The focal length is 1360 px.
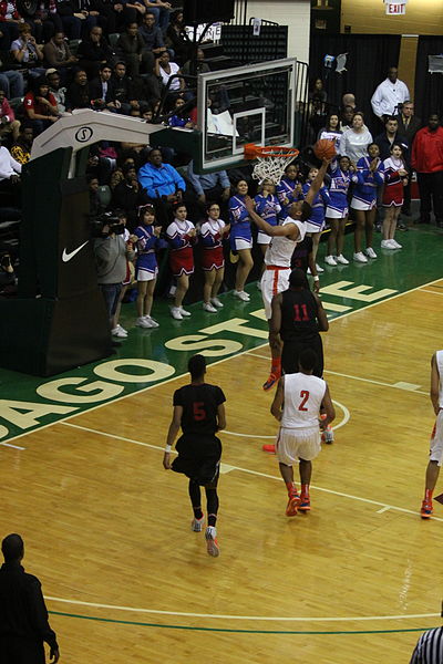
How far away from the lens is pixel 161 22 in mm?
25000

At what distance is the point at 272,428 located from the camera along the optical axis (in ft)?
48.0

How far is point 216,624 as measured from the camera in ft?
33.8

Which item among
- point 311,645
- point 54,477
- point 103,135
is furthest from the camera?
point 103,135

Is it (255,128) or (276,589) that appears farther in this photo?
(255,128)

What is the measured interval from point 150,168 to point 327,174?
128 inches

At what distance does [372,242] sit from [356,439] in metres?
8.58

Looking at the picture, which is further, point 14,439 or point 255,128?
point 255,128

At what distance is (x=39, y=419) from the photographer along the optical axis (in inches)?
582

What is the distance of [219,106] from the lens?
672 inches

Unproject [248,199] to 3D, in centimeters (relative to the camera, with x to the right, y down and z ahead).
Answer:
(30, -145, 1488)

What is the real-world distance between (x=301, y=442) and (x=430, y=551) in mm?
1443

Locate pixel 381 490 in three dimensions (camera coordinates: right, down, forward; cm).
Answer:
(152, 151, 1291)

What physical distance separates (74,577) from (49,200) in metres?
6.12

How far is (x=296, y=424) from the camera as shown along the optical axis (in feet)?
38.9

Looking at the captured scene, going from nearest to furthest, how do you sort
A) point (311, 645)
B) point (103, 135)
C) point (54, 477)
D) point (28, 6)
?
point (311, 645), point (54, 477), point (103, 135), point (28, 6)

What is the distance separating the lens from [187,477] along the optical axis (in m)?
12.5

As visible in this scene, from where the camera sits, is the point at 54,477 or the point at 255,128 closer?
the point at 54,477

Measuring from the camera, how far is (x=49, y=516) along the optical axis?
12.3m

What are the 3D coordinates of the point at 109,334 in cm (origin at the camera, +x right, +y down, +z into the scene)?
(-140, 3, 1691)

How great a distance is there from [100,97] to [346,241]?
4848 mm

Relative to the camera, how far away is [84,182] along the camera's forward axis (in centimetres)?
1622

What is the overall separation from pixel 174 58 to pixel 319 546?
48.2ft
